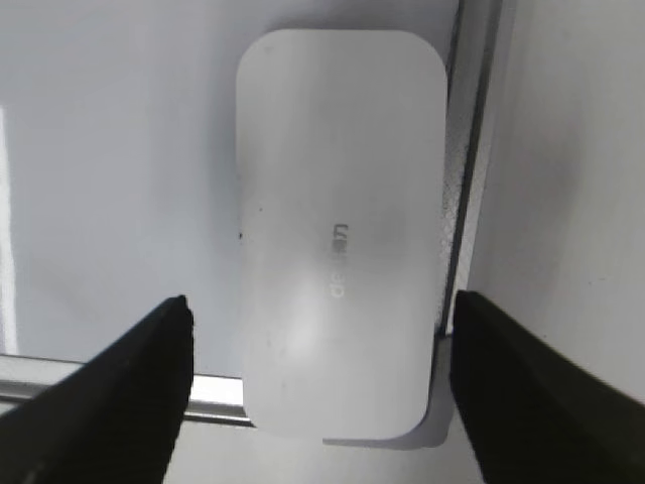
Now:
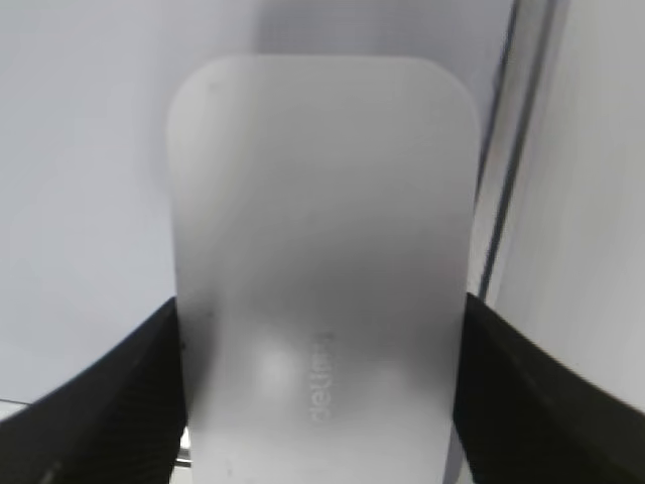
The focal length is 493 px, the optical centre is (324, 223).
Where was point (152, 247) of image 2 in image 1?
[101, 173]
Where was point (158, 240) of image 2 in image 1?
[107, 164]
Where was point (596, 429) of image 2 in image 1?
on the gripper
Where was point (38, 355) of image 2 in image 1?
out of view
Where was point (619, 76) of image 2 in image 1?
out of view
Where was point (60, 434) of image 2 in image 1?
on the gripper
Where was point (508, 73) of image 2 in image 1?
out of view
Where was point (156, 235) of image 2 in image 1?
[104, 158]
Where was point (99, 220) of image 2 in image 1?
[41, 144]
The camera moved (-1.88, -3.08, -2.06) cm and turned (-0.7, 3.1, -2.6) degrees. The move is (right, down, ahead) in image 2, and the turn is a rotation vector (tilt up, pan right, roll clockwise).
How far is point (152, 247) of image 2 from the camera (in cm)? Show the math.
Same point in image 1: (101, 173)
Lens distortion: small
With the camera's turn undone = (101, 173) rotated by (0.7, -3.1, 2.6) degrees = (70, 155)
Shift in y = 155 - 247 = -92 px
Pixels from centre = 155 - 223 = -68 px
Depth = (focal length · move down - pixels from centre · move ahead) / shift = (493 · (-3.08) - (-68) · (-2.06)) / (-92) = (-1518.44 - 140.08) / (-92) = -1658.52 / (-92) = 18.0 cm
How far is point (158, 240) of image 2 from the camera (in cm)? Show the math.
Same point in image 1: (107, 164)
Lens distortion: small
With the camera's turn undone = (107, 164) rotated by (0.7, -3.1, 2.6) degrees = (77, 146)
Shift in y = 146 - 240 = -94 px
Pixels from centre = 146 - 223 = -77 px
Depth = (focal length · move down - pixels from centre · move ahead) / shift = (493 · (-3.08) - (-77) · (-2.06)) / (-94) = (-1518.44 - 158.62) / (-94) = -1677.06 / (-94) = 17.8 cm
